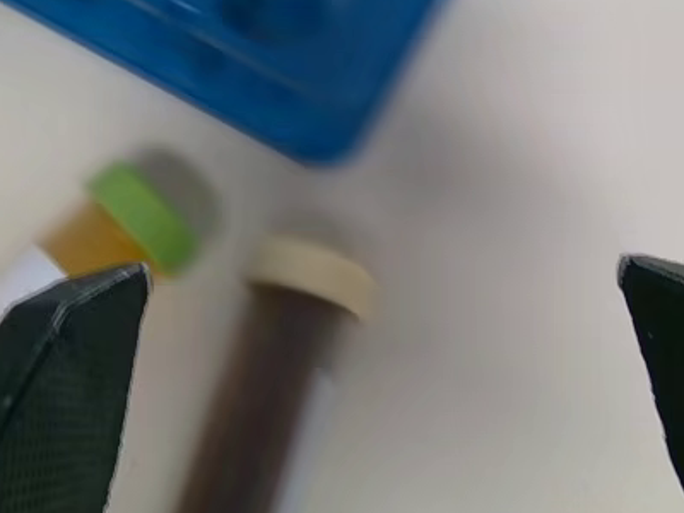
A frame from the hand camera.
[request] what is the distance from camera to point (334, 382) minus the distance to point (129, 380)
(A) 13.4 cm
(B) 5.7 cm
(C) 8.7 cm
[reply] (C) 8.7 cm
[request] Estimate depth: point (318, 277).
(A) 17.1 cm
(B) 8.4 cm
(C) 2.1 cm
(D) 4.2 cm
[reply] (A) 17.1 cm
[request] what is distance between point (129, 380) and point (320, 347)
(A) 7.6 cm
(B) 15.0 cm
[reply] (A) 7.6 cm
